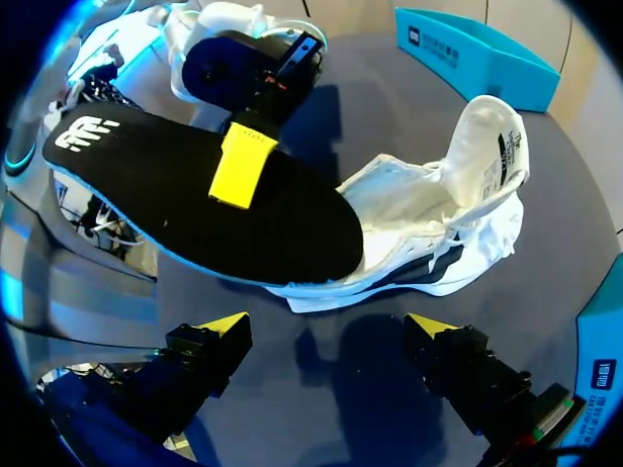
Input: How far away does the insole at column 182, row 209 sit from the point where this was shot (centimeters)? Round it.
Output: 8 cm
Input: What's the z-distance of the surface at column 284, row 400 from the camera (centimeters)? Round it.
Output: 18 cm
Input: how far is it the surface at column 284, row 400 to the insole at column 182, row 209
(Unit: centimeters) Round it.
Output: 23 cm
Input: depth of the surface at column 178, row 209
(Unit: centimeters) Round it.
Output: 8 cm
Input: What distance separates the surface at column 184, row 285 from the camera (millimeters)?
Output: 276 mm
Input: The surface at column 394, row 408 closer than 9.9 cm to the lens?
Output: No
